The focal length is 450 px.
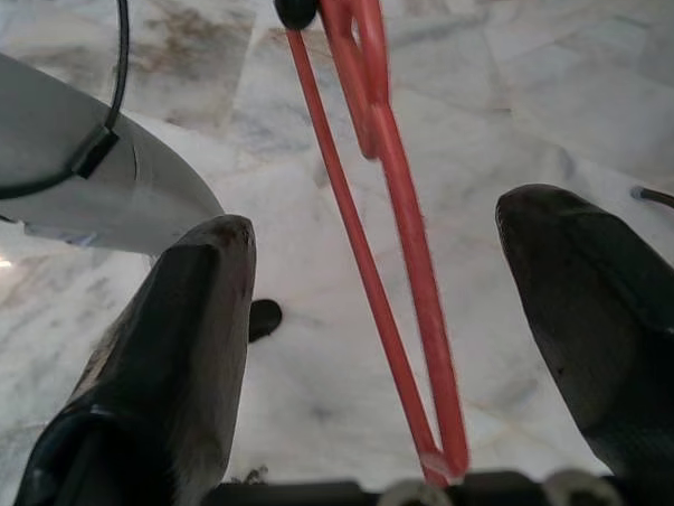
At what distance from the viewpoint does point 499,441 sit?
2.430ft

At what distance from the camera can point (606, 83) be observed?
1080 millimetres

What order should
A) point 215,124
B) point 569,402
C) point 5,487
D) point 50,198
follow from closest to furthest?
point 569,402
point 50,198
point 5,487
point 215,124

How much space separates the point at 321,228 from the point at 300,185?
0.113 metres

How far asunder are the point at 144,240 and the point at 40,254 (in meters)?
0.721

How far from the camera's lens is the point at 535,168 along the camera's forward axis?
3.169ft

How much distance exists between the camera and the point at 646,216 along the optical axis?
0.916 m

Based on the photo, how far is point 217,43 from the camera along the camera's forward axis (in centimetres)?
112.5

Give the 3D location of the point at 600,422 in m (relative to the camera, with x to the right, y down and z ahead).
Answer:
(0.040, 0.026, 0.068)

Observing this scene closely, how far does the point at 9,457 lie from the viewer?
75.7 cm

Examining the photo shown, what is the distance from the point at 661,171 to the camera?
37.91 inches

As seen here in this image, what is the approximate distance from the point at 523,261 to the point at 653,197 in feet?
3.374

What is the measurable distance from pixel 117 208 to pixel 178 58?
0.954m

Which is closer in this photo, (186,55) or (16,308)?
(16,308)

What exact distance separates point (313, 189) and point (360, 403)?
0.433 m

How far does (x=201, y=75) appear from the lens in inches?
42.46

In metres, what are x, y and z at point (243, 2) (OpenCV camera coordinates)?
(-0.250, -0.665, 1.193)

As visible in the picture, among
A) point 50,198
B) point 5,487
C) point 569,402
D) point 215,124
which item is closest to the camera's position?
point 569,402

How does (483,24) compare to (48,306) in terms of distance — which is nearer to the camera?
(48,306)

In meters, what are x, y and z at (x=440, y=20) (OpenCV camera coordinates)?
(0.275, -0.614, 1.182)

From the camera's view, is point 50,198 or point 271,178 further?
point 271,178

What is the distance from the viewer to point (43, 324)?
2.784 ft

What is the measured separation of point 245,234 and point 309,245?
2.619 feet
